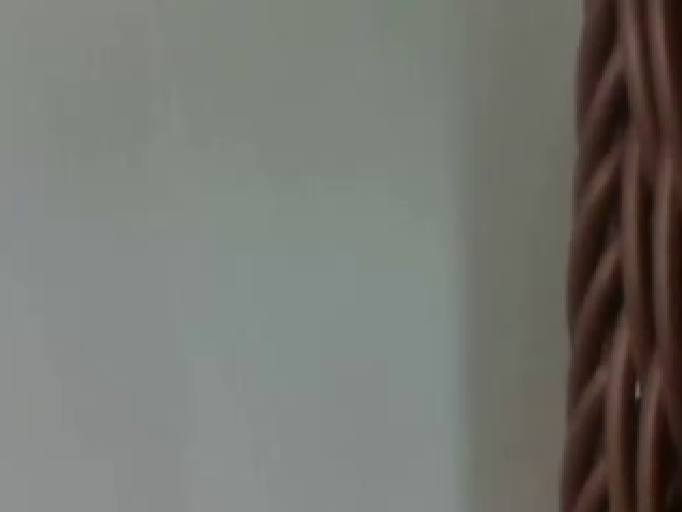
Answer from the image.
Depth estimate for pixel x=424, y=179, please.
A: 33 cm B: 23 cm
B: 23 cm

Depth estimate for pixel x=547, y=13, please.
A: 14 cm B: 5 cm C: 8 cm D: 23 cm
D: 23 cm

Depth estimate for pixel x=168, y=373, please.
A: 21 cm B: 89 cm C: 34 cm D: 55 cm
A: 21 cm

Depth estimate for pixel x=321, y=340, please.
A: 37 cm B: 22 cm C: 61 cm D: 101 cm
B: 22 cm

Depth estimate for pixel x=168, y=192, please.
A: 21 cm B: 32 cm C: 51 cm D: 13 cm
A: 21 cm

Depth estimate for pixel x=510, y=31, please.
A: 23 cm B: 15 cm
A: 23 cm

